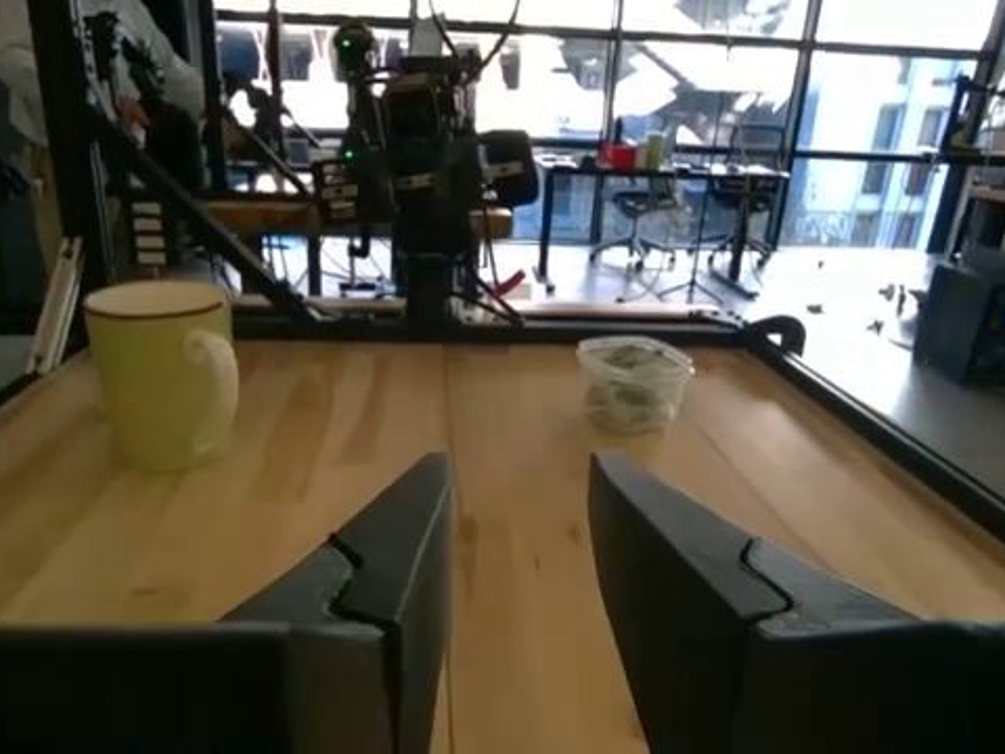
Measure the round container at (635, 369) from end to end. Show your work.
Physical span ≈ 7.9 cm
Opposite edges: (587, 385), (685, 385)
Span in pixels = 685 - 587 = 98 px
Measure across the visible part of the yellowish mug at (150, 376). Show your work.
Physical span ≈ 8.8 cm
Opposite edges: (101, 383), (236, 366)
Span in pixels = √((236 - 101)² + (383 - 366)²) = 136 px
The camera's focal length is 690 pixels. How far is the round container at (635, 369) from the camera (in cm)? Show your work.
Distance from the camera = focal length · physical span / span in pixels = 690 · 7.9 / 98 = 55.6 cm
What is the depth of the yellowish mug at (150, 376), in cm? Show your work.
Distance from the camera = focal length · physical span / span in pixels = 690 · 8.8 / 136 = 44.6 cm
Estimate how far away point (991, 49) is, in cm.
412.5
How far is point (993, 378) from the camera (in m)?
3.10
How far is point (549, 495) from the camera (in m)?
0.47
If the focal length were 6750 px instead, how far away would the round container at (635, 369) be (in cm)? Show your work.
Distance from the camera = focal length · physical span / span in pixels = 6750 · 7.9 / 98 = 544.1 cm
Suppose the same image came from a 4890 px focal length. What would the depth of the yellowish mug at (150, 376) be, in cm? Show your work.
Distance from the camera = focal length · physical span / span in pixels = 4890 · 8.8 / 136 = 316.4 cm
